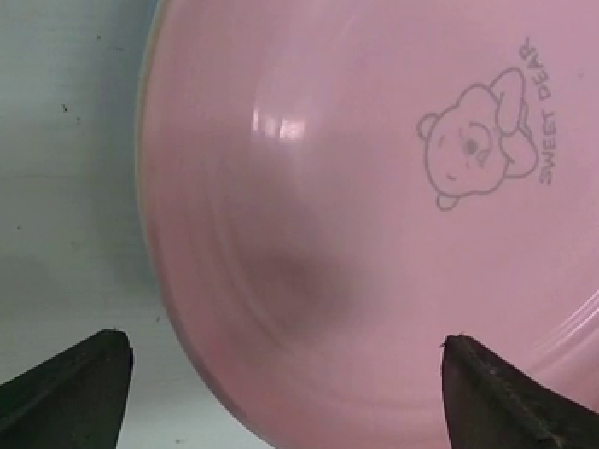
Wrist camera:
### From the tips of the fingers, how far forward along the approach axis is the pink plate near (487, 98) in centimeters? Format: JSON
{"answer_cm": 8.2}

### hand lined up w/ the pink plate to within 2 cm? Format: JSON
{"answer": false}

